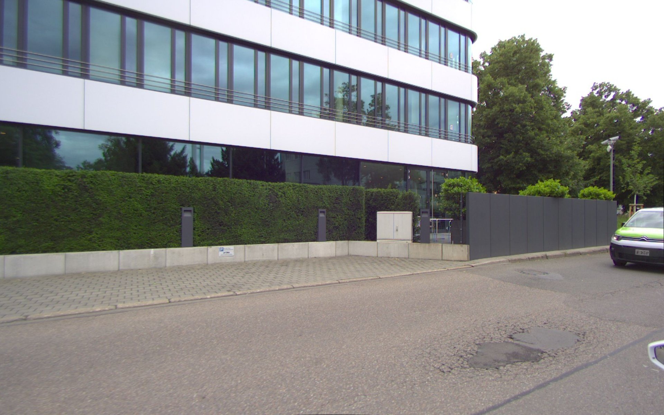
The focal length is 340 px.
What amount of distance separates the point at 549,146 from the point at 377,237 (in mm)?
20795

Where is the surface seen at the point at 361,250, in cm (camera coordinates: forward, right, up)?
(1111, 87, -129)

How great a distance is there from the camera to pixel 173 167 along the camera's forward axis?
97.5ft

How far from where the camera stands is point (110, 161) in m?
29.4

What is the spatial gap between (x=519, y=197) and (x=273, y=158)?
23666 millimetres

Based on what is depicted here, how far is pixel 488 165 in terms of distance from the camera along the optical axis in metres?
28.2

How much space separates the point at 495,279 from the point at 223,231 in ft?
22.4

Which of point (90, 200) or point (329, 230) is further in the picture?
point (329, 230)

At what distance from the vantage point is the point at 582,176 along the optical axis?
29.4 metres

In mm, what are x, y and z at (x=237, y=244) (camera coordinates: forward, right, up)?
(9444, -2693, -918)

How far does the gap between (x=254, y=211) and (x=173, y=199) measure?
2.14 m

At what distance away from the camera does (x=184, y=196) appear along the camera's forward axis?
28.8 ft

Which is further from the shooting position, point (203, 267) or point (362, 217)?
point (362, 217)

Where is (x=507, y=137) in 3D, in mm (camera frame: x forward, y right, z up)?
(26885, 13685, 5508)

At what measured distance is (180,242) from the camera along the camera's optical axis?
8704mm

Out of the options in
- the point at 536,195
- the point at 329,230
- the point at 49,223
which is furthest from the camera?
the point at 536,195

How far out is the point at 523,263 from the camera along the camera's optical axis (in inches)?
367

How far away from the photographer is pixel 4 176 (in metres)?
7.05

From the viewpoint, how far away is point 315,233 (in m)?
10.8

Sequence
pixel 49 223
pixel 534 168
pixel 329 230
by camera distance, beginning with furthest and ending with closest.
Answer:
pixel 534 168 → pixel 329 230 → pixel 49 223

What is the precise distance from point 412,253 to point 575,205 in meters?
7.78

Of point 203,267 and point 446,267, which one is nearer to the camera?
point 203,267

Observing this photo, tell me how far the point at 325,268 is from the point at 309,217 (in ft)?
8.95
